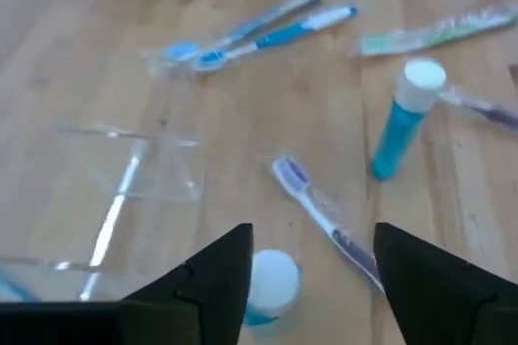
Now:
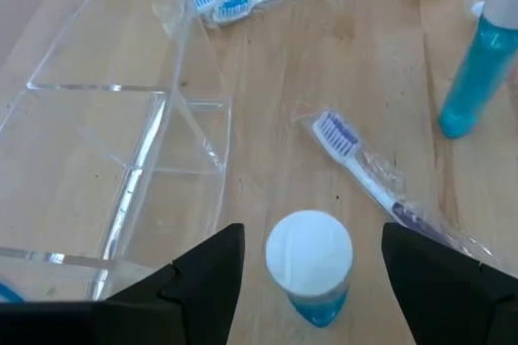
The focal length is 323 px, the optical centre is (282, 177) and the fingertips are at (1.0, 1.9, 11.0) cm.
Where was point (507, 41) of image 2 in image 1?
[410, 118]
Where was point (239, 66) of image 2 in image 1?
[213, 110]
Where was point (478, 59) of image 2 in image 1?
[393, 128]
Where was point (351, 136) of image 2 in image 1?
[303, 176]
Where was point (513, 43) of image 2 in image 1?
[414, 120]
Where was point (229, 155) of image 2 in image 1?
[204, 186]
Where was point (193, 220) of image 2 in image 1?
[169, 239]
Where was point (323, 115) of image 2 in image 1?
[281, 157]
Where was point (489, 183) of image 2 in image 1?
[405, 217]
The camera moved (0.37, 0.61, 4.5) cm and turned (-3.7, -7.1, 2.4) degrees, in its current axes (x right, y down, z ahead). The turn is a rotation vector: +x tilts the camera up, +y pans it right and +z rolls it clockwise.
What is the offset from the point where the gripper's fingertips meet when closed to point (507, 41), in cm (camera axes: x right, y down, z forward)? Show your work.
In image 1: (410, 118)
Lens distortion: small
Without the rotation = (410, 118) rotated by (3.7, 7.1, -2.4) degrees = (458, 85)
Parallax in x = 458 - 507 = -49 px
Pixels from centre = 458 - 282 = 176 px
Depth = (focal length * move right - pixels from centre * move ahead) / parallax = (323 * 0.37 - 176 * 4.5) / (-49) = (119.51 - 792) / (-49) = -672.49 / (-49) = 13.7 cm
Right of the camera ~ 9.7 cm
Down from the camera ~ -5.9 cm
From the fingertips = (right, down, depth) - fingertips = (9.7, -5.9, 13.7) - (1.0, 1.9, 11.0) = (8.7, -7.8, 2.7) cm
Between the fingers? no
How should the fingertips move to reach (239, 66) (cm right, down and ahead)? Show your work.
In image 1: (213, 110)
Lens distortion: small
Without the rotation = (213, 110) rotated by (3.7, 7.1, -2.4) degrees = (250, 92)
Parallax in y = 92 - 66 = 26 px
Pixels from centre = 92 - 177 = -85 px
Depth = (focal length * move down - pixels from centre * move ahead) / parallax = (323 * 0.61 - (-85) * 4.5) / 26 = (197.03 - (-382.5)) / 26 = 579.53 / 26 = 22.3 cm
Right of the camera = (x - centre x) * depth / focal length = (239 - 282) * 22.3 / 323 = -3.0 cm
Down from the camera = (y - centre y) * depth / focal length = (66 - 177) * 22.3 / 323 = -7.7 cm
From the fingertips = (right, down, depth) - fingertips = (-3.0, -7.7, 22.3) - (1.0, 1.9, 11.0) = (-4.0, -9.6, 11.3) cm
Between the fingers? no
